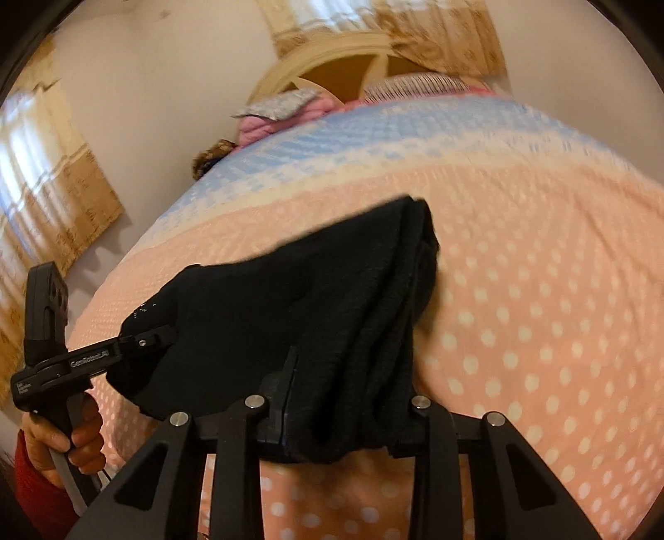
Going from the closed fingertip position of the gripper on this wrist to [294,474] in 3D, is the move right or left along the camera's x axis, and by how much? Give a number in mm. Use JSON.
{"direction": "left", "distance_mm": 25}

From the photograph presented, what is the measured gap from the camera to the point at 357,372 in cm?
8.7

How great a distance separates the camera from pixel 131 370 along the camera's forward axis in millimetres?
152

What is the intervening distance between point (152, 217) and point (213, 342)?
1.876 meters

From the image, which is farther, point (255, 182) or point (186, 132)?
point (186, 132)

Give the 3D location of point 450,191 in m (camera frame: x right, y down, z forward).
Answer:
(0.133, -0.108, 0.257)

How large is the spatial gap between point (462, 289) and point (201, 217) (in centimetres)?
54.7

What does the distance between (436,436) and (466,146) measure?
0.475 meters

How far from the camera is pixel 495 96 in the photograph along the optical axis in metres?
0.795

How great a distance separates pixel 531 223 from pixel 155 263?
61.2 centimetres

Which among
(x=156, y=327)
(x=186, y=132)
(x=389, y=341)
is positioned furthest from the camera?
(x=186, y=132)

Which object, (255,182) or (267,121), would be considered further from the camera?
(267,121)

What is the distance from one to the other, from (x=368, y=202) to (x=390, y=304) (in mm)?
222

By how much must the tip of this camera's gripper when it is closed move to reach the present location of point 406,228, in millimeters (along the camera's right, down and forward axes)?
(37, -67, 0)

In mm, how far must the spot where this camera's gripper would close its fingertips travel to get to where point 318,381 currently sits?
46

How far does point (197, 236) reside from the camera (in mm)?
436

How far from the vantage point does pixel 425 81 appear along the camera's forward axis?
3.315 feet

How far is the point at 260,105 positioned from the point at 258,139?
0.230m

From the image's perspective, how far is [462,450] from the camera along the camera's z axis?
6.2 cm

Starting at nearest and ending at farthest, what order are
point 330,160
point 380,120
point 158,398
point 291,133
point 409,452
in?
point 409,452
point 158,398
point 330,160
point 380,120
point 291,133

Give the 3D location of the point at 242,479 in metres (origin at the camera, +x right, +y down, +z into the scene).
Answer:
(-0.021, 0.044, 0.043)

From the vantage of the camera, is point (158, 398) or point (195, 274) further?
point (195, 274)

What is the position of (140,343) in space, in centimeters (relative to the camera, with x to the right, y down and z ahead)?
(-15.7, 4.7, 15.9)

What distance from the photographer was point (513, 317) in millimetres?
127

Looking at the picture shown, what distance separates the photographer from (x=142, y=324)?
182 millimetres

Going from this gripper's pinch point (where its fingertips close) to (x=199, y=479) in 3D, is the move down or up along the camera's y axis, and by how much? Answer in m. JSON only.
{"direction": "down", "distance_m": 0.021}

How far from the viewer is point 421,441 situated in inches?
2.51
